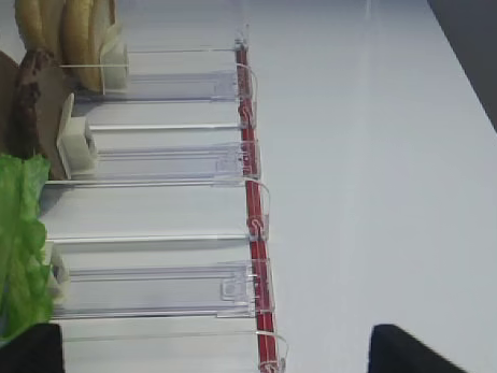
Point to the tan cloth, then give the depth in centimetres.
Not visible.
Point to the red strip.
column 259, row 280
Find any meat patties. Give the pixel, then the depth in centimetres.
column 6, row 101, 34.5 centimetres
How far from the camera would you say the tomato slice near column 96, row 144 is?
Not visible.
